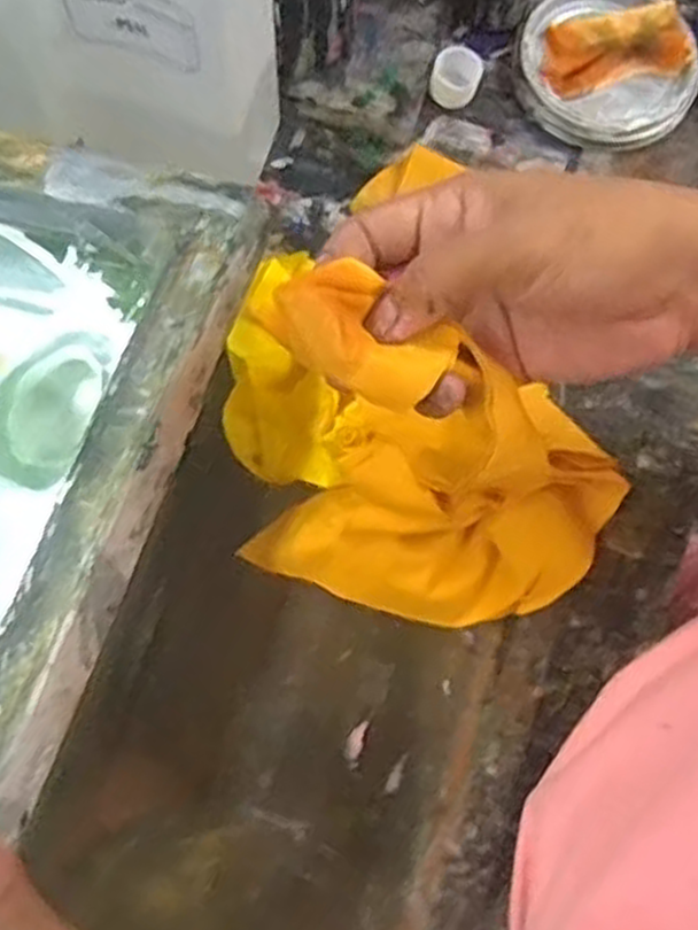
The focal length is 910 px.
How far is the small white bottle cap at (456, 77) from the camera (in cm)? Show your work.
Endpoints: (456, 43), (456, 111)
True size ≈ 3.8 cm
Size in pixels = 111 - 43 = 68 px
Depth = focal length * true size / size in pixels = 910 * 3.8 / 68 = 50.9 cm
